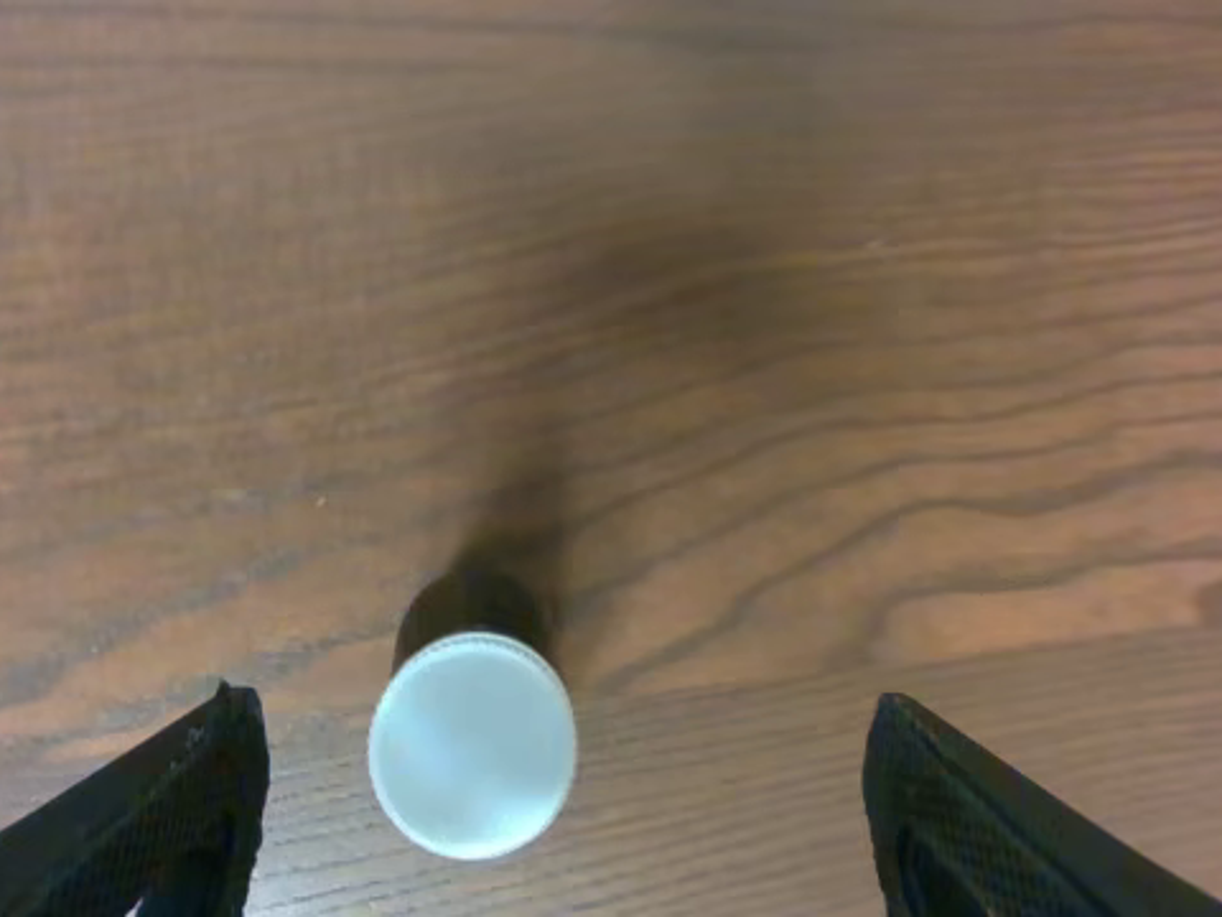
Across, is the white cap bigger than 2 in? True or false?
False

Tell me the distance from the viewpoint to the white cap. Give it in inches. Digits only.
4.6

